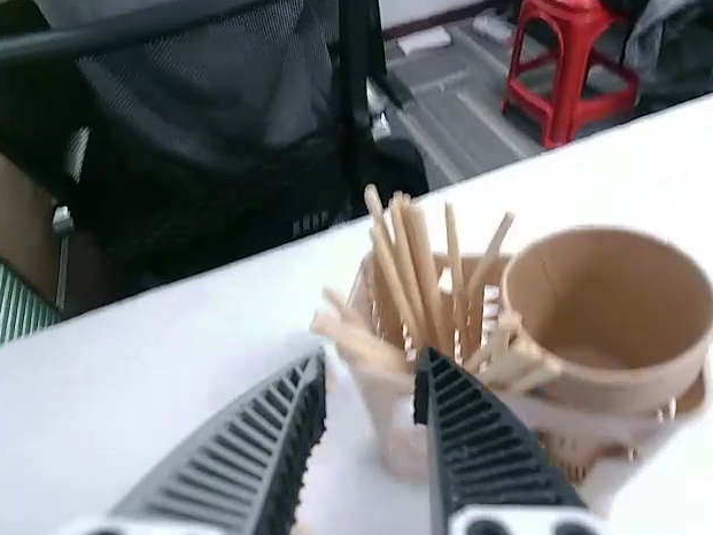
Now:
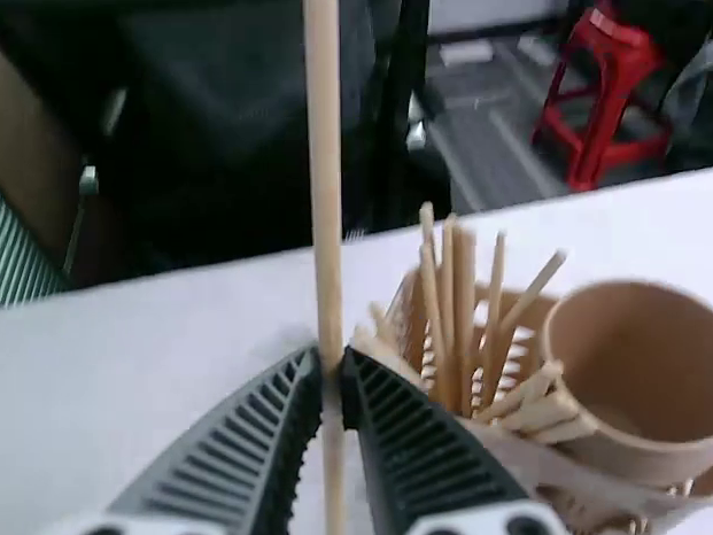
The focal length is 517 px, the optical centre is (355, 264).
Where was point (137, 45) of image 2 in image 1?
[87, 80]
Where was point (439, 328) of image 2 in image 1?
[405, 301]
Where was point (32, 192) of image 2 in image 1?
[14, 244]
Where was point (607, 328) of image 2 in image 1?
[569, 275]
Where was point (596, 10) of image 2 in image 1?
out of view
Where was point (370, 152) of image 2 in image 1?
[337, 149]
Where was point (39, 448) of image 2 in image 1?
[47, 489]
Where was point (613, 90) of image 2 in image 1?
[572, 50]
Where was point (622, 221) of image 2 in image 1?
[589, 174]
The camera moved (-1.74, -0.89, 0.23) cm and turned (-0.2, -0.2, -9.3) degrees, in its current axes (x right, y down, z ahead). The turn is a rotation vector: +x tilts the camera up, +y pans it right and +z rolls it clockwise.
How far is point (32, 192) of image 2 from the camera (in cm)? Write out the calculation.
Same point in image 1: (14, 244)
Lens distortion: small
Without the rotation = (14, 244) rotated by (0.2, 0.2, 9.3) degrees = (24, 188)
Shift in x = 24 - 32 = -8 px, too small to triangulate
Depth by eye ≈ 102.6 cm
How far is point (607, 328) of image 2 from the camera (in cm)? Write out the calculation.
Same point in image 1: (569, 275)
Lens distortion: small
Without the rotation = (569, 275) rotated by (0.2, 0.2, 9.3) degrees = (567, 308)
Shift in x = 567 - 607 = -40 px
Pixels from centre = 567 - 355 = 212 px
Depth = (focal length × move right - pixels from centre × move ahead) / shift = (517 × (-1.74) - 212 × 0.23) / (-40) = (-899.58 - 48.76) / (-40) = -948.34 / (-40) = 23.7 cm
